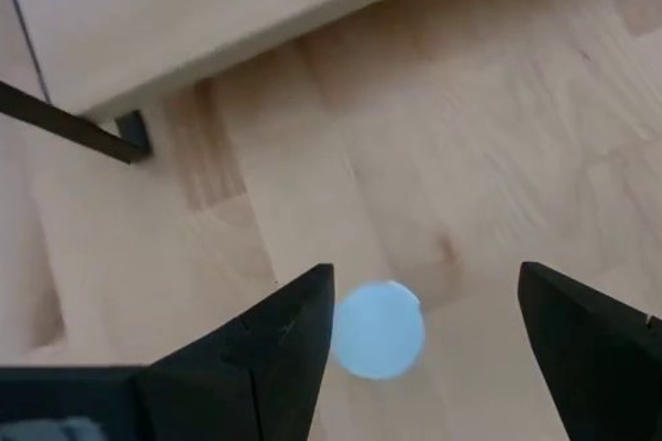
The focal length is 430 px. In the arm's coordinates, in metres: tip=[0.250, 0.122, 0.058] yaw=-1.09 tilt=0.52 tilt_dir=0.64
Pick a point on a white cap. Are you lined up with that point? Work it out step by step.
White cap: pixel (377, 332)
Where the gripper would land: (425, 276)
Gap right in the picture ≈ -0.013 m
Gap up in the picture ≈ -0.015 m
Picture right, in the arm's axes = (cos(yaw), sin(yaw)) = (cos(-1.09), sin(-1.09)) = (0.462, -0.887)
Picture up, in the arm's axes = (-sin(yaw), cos(yaw)) = (0.887, 0.462)
Move = gap right · picture right + gap up · picture up = -0.013 · (0.462, -0.887) + (-0.015) · (0.887, 0.462) = (-0.019, 0.005) m
Target = tip + move = (0.250, 0.122) + (-0.019, 0.005) = (0.231, 0.127) m
Distance to move = √((-0.019)² + 0.005²) = 0.01965 m
Lined up (within 0.02 m)? 0.01965 < 0.02, so yes
